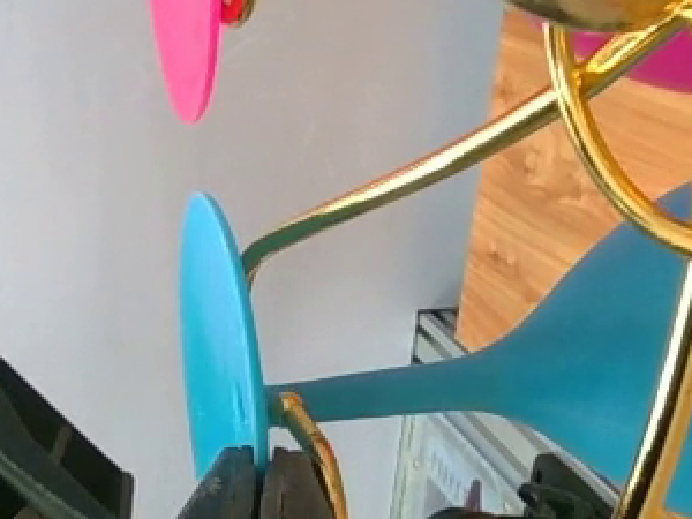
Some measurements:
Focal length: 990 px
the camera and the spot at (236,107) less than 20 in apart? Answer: No.
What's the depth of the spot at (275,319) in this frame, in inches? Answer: 32.1 in.
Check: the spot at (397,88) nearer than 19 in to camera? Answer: No.
